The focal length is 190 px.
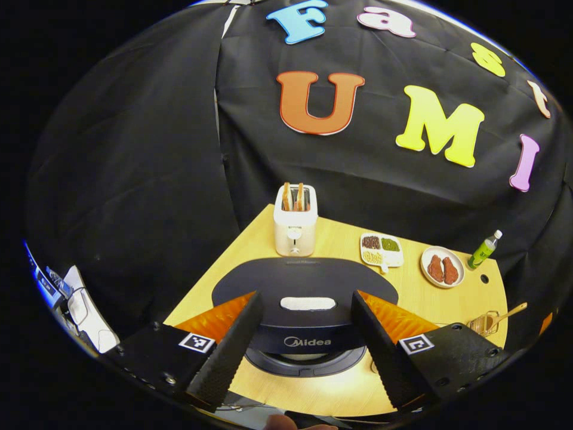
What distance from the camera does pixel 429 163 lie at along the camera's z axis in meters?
0.521

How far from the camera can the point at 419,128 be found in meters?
0.469

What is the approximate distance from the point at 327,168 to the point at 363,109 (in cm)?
28.8

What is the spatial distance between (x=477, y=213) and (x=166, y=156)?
1.262 m

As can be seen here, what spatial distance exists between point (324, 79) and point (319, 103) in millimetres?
113

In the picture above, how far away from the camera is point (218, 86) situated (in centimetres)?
57.6

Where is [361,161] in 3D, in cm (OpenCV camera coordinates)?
(26.5, -22.1, 62.3)

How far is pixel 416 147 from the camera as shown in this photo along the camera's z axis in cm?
51.3

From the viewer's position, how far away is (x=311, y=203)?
0.509m

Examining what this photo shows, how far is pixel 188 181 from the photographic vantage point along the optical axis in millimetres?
708

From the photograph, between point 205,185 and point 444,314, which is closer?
point 444,314

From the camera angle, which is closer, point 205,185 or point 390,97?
point 390,97

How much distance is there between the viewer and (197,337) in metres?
0.071

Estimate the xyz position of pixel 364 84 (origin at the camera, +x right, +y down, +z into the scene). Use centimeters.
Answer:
(24.0, -50.1, 45.4)

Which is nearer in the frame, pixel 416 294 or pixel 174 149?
pixel 416 294

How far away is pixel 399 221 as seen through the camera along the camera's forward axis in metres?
0.690

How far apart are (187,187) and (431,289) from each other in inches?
38.20
